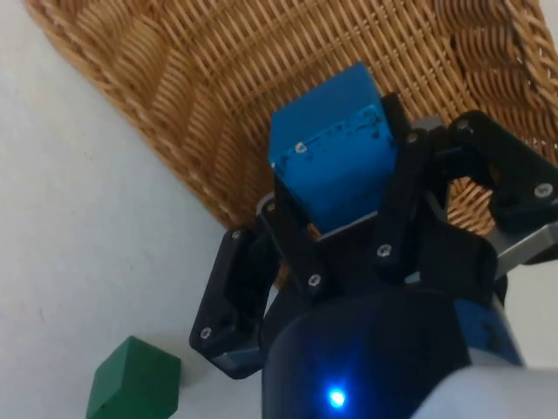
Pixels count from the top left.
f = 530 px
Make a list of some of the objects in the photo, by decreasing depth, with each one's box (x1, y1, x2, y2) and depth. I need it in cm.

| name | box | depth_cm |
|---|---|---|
| green cube | [86, 337, 180, 419] | 39.7 |
| brown wicker basket | [26, 0, 558, 233] | 29.8 |

